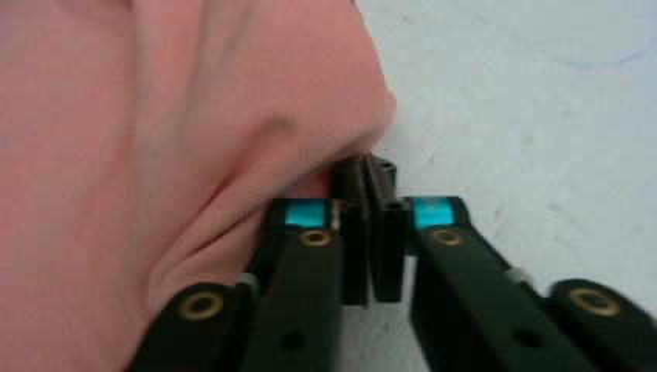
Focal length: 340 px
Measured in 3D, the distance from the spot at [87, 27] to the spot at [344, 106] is 14.5 cm.
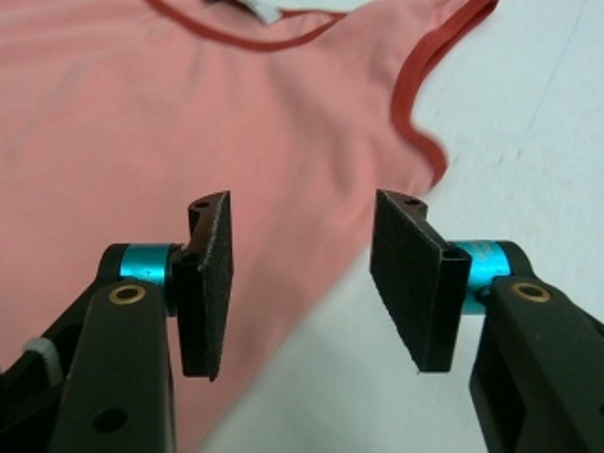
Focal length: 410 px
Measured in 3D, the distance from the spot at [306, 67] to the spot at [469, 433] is 18.1 cm.
